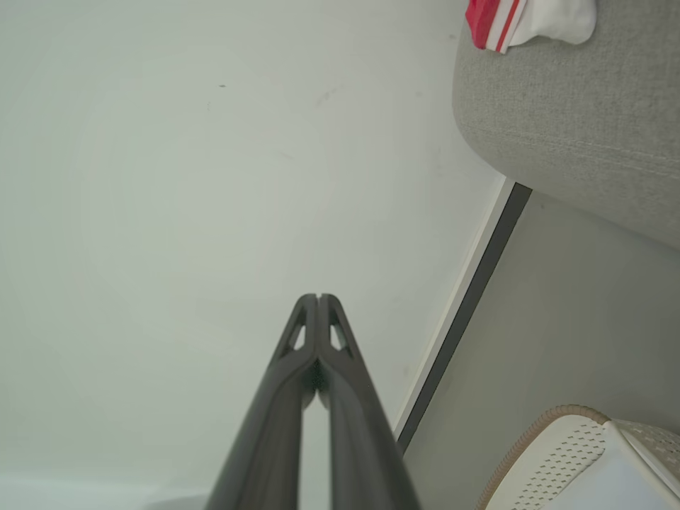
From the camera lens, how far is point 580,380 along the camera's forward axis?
20.80 inches

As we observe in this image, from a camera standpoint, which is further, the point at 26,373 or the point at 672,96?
the point at 26,373

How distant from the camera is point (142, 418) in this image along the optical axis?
2.542 ft

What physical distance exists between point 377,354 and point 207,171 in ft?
1.746

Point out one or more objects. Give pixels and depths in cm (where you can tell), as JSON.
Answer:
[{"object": "seat", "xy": [635, 106], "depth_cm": 17.7}, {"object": "clothing", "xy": [525, 18]}]

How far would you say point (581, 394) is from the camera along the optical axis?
520 mm

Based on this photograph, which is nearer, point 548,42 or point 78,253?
point 548,42

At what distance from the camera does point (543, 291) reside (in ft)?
2.098

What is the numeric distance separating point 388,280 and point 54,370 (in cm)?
76.5

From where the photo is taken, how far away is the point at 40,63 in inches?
19.84

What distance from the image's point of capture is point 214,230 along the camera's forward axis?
63.7 centimetres

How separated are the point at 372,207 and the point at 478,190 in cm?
20.7

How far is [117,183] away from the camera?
0.583 m

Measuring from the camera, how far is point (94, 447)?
2.580ft

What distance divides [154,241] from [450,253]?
0.584 meters

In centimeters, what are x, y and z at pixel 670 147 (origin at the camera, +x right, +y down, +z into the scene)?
(15.6, -5.1, 16.5)

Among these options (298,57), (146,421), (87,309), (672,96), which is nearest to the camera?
(672,96)

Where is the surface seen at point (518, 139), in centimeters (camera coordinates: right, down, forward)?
(14.0, -9.1, 28.2)
